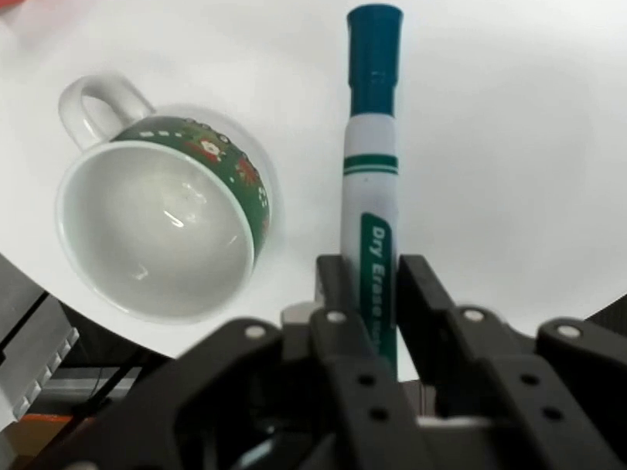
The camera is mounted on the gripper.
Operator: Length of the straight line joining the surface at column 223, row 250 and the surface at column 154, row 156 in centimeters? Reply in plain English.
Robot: Roughly 8.0 centimeters.
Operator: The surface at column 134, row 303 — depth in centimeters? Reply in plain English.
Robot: That's 35.2 centimeters.
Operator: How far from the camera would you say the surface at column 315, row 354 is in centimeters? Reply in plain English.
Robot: Somewhere near 11.4 centimeters.
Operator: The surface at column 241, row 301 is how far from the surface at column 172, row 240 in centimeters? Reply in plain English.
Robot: About 8.1 centimeters apart.
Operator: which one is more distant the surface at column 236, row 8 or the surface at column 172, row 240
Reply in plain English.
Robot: The surface at column 172, row 240.
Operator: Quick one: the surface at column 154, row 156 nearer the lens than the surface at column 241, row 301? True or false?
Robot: true
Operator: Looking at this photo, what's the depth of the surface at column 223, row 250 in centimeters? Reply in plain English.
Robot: Approximately 39.4 centimeters.
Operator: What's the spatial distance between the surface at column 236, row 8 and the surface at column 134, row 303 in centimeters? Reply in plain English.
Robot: Looks like 19.3 centimeters.
